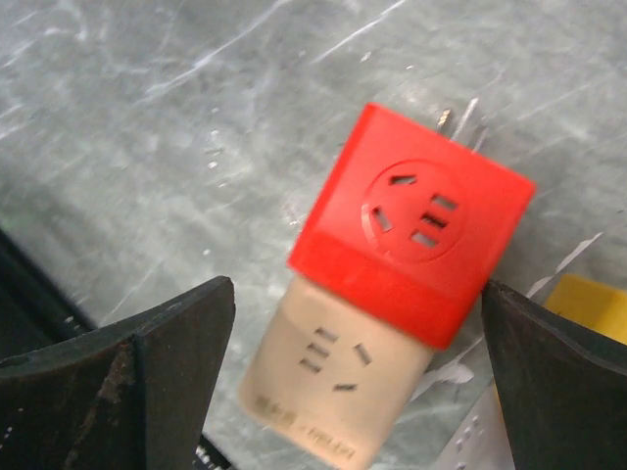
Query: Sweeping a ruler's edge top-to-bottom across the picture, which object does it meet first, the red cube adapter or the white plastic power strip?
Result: The red cube adapter.
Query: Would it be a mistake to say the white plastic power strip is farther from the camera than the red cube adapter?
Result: No.
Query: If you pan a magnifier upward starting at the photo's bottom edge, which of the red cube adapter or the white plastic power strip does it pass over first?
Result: The white plastic power strip.
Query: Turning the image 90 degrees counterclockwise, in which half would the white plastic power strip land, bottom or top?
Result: Top.
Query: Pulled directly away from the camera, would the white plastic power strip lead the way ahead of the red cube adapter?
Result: Yes.
